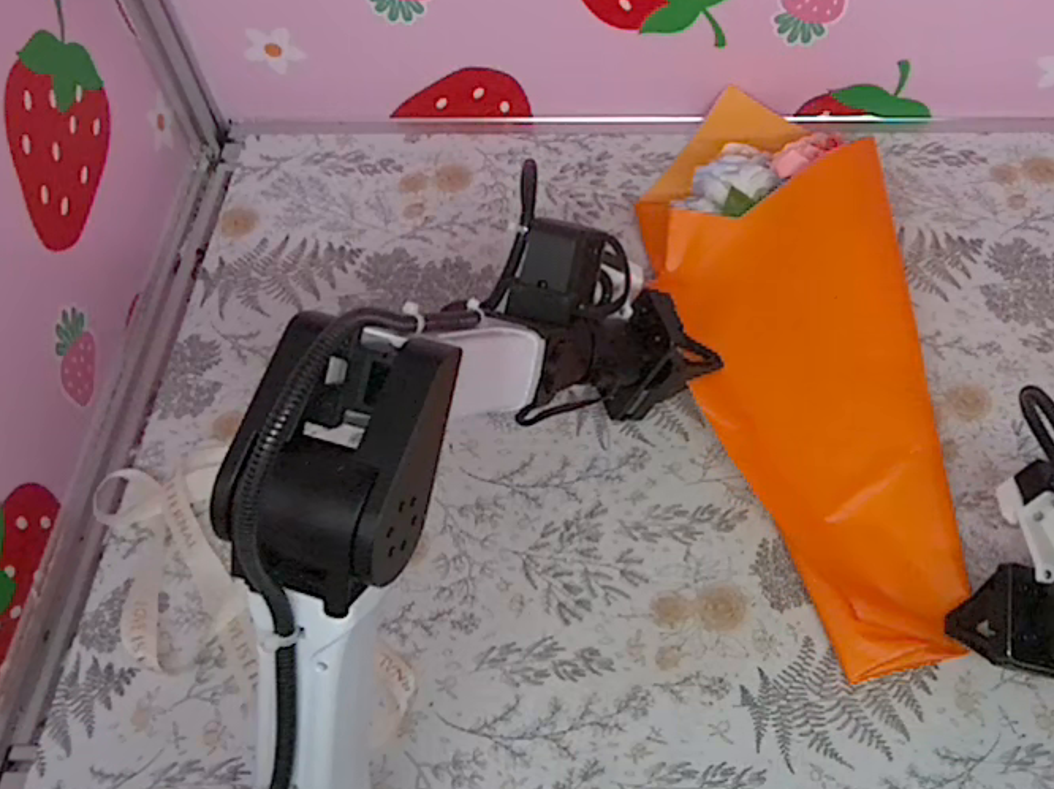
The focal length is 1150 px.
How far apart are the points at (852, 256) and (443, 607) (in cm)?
47.3
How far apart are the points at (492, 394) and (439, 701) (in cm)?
27.9
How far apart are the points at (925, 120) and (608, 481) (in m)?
0.566
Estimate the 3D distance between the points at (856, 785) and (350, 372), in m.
0.481
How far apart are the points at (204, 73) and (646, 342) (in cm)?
60.8
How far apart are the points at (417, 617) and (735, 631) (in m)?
0.249
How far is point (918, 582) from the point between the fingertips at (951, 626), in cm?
4.1
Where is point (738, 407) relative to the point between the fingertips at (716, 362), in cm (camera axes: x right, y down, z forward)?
1.8, 3.4, -3.9
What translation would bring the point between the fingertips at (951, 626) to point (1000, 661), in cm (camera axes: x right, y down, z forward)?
1.2, -0.9, -9.8
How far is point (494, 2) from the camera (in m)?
1.167
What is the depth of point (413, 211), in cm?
116.9
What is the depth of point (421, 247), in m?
1.143
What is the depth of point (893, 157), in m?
1.215
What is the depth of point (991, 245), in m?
1.146
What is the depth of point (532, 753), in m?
0.838
